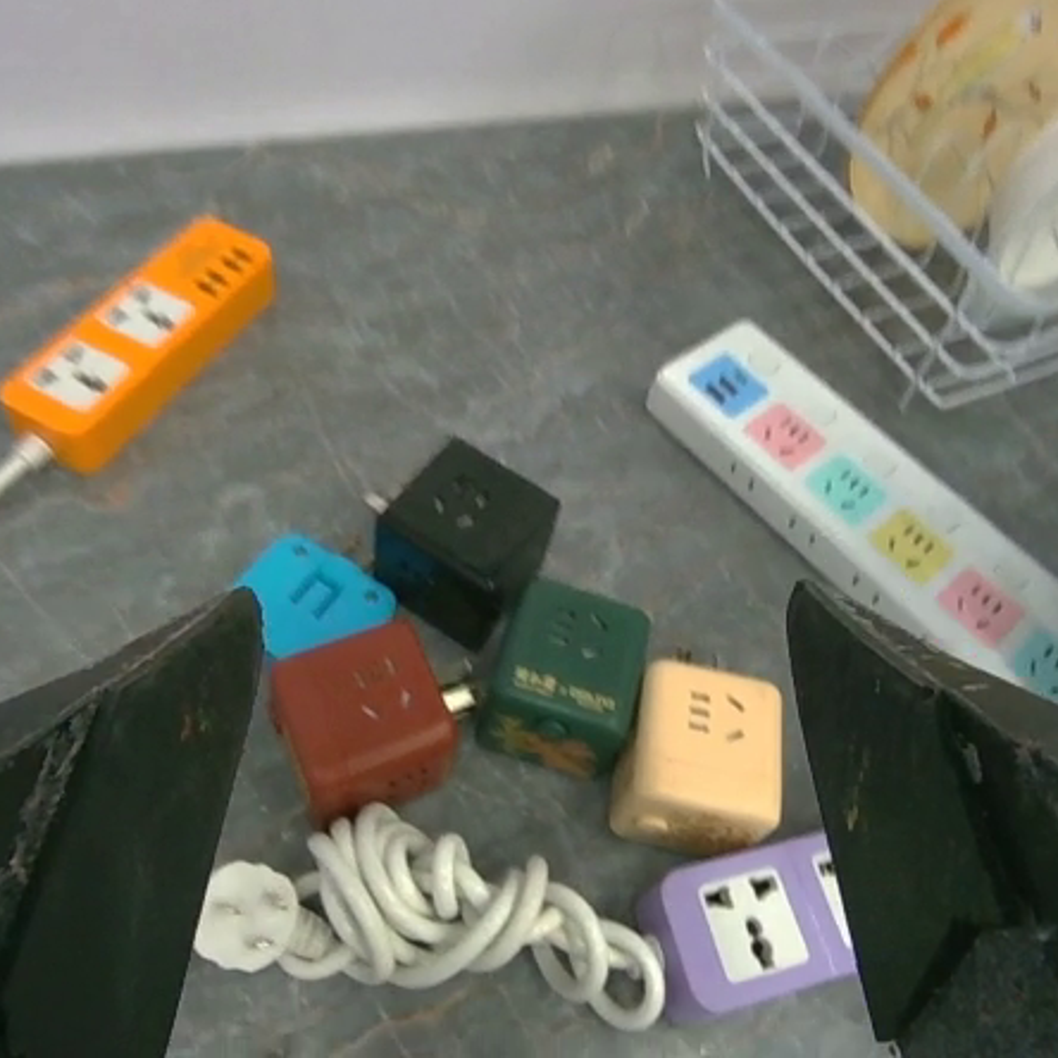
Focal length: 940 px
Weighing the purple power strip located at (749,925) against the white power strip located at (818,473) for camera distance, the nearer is the purple power strip.
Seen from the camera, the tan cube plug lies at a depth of thirty-five centimetres.
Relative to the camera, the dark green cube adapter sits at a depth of thirty-six centimetres.
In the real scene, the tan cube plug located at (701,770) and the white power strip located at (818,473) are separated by nineteen centimetres, point to point.
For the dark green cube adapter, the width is six centimetres.
